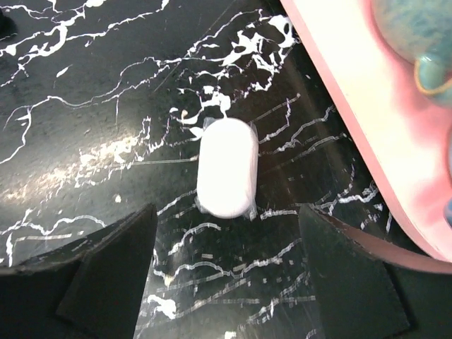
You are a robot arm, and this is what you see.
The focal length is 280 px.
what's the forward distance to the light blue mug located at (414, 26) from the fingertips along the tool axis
8.3cm

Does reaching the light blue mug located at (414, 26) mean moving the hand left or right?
right

